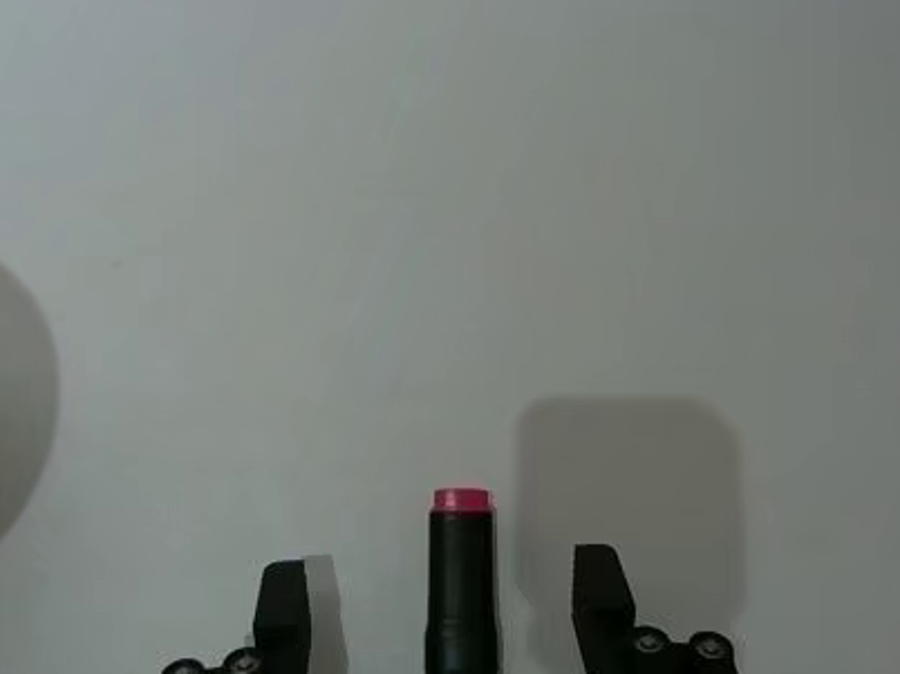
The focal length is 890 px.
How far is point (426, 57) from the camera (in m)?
0.229
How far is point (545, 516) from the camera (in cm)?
20.1
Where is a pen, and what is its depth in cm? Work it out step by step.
Position in the image: (464, 574)
Opposite edges: (426, 628), (498, 628)
Size in pixels = 498 - 426 = 72 px
Physical size ≈ 1.5 cm
Depth = focal length * physical size / size in pixels = 890 * 1.5 / 72 = 18.5 cm
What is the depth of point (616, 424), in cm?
20.7
